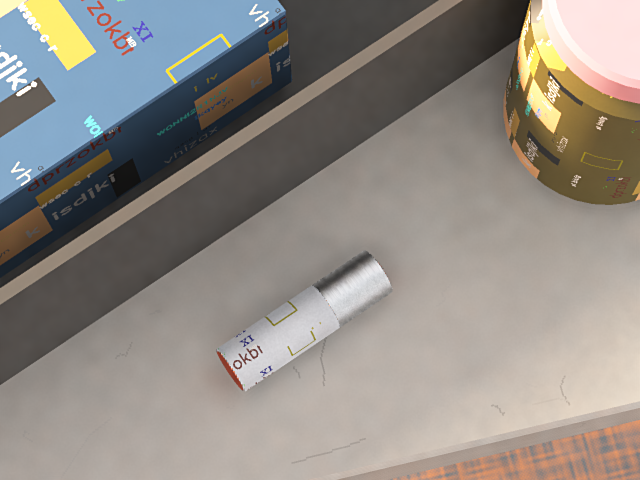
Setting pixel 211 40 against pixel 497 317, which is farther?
pixel 497 317

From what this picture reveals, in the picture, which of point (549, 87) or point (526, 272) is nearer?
point (549, 87)

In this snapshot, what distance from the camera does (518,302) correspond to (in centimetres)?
62.8

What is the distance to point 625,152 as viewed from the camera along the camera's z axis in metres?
0.583

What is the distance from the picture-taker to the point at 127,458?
609 mm

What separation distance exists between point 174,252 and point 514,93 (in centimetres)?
13.4

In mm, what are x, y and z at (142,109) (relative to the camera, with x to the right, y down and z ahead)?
(-60, -44, 577)

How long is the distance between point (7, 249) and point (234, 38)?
11.1 centimetres

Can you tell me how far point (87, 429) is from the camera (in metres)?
0.612

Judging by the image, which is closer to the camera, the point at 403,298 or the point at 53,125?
the point at 53,125

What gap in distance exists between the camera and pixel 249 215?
63.4 cm

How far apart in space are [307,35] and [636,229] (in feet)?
0.474

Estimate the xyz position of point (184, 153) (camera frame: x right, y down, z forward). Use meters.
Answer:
(-0.050, -0.032, 0.636)

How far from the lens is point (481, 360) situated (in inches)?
24.45

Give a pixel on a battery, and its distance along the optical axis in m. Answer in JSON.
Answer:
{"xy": [304, 320], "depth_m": 0.606}

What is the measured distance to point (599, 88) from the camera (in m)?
0.550

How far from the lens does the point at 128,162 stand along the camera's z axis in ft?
1.997

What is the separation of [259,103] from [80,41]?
8.4 centimetres
